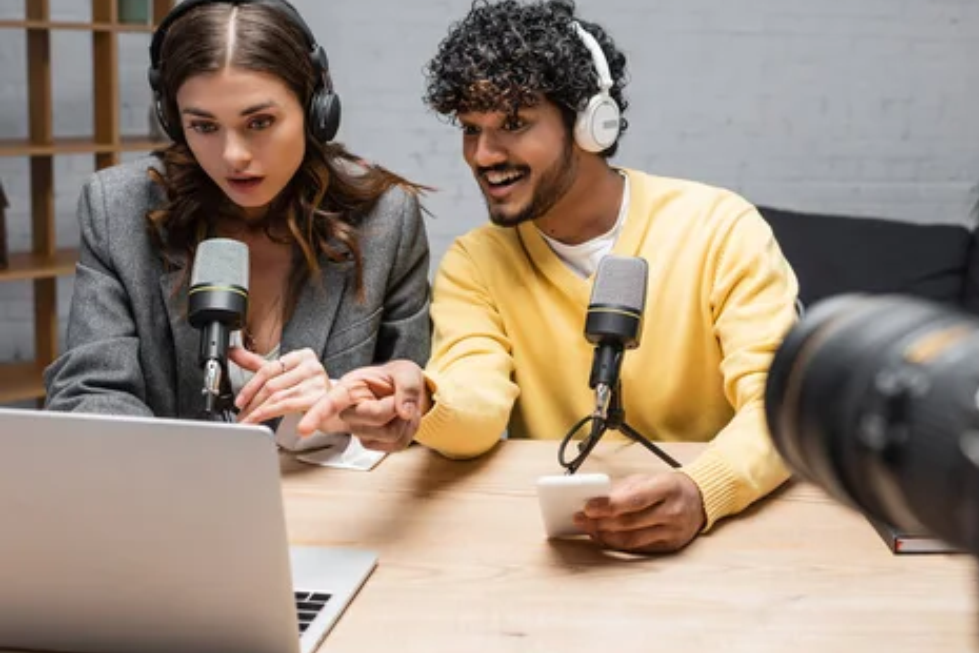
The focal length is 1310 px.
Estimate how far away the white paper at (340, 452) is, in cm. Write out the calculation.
Edge pixels: (297, 453), (382, 461)
Real size across the view ~ 10.3 cm
Size in the image = sqrt((382 - 297)**2 + (461 - 453)**2) = 85 px
Distance = focal length * real size / size in the image = 1310 * 10.3 / 85 = 158.7 cm
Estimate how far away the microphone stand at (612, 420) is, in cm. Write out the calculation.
Edge pixels: (559, 464), (680, 464)
Real size across the view ~ 13.5 cm
Size in the image = 680 - 559 = 121 px
Distance = focal length * real size / size in the image = 1310 * 13.5 / 121 = 146.2 cm
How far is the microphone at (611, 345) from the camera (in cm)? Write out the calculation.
Edge pixels: (624, 256), (604, 415)
Real size across the view ~ 17.4 cm
Size in the image = sqrt((624 - 604)**2 + (415 - 256)**2) = 160 px
Distance = focal length * real size / size in the image = 1310 * 17.4 / 160 = 142.5 cm
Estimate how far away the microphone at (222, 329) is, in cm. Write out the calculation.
Edge pixels: (222, 237), (209, 420)
Real size across the view ~ 18.4 cm
Size in the image = sqrt((222 - 209)**2 + (420 - 237)**2) = 183 px
Distance = focal length * real size / size in the image = 1310 * 18.4 / 183 = 131.7 cm
